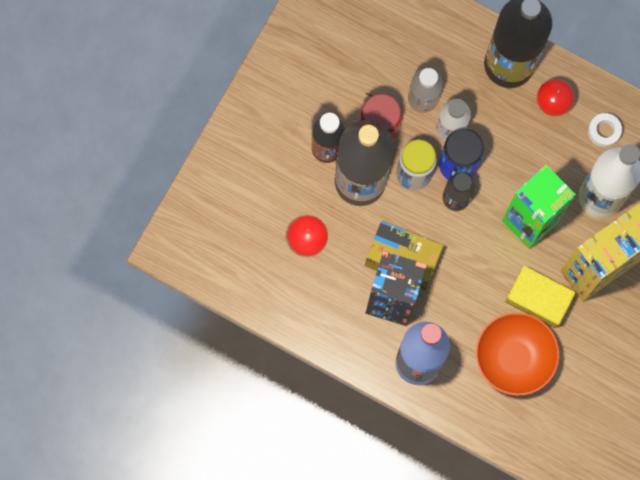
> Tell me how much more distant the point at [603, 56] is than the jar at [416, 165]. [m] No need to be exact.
0.8
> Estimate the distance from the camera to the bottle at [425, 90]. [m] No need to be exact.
3.5
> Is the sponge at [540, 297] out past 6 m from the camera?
Nope
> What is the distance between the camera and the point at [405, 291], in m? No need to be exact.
3.3
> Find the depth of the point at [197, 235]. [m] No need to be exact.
3.6
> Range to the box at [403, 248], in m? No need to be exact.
3.5
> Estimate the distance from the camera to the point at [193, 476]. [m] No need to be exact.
4.1
